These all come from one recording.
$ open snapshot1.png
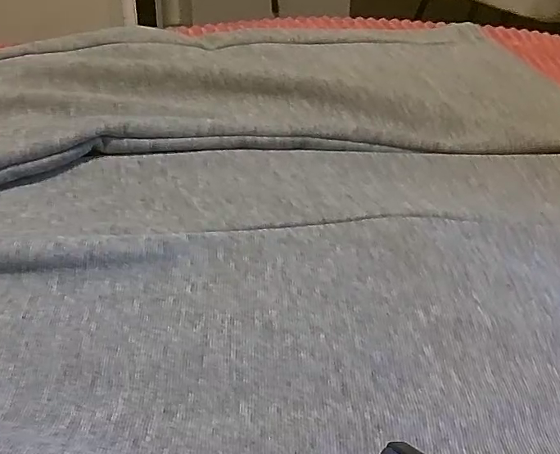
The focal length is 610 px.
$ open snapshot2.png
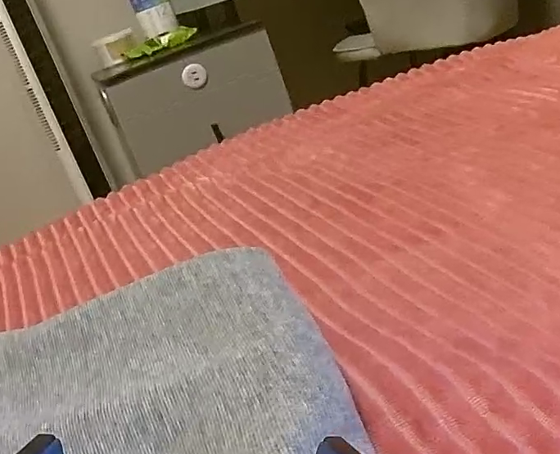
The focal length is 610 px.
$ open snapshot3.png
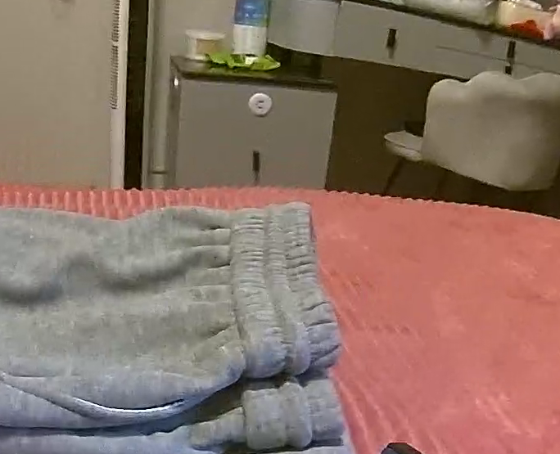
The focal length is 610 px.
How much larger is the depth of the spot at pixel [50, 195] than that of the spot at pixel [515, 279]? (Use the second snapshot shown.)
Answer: Close to 64.1 inches.
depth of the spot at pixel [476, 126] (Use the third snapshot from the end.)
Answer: Somewhere near 15.7 inches.
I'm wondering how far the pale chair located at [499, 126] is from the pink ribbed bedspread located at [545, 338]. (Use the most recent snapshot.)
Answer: It's about 45.4 inches.
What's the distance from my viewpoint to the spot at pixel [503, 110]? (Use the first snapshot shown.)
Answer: Close to 16.7 inches.
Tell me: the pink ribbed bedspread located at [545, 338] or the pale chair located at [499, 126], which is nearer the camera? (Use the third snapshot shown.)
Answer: Going with the pink ribbed bedspread.
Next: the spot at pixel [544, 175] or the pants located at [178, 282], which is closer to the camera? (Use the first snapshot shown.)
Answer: The closer one is the pants located at [178, 282].
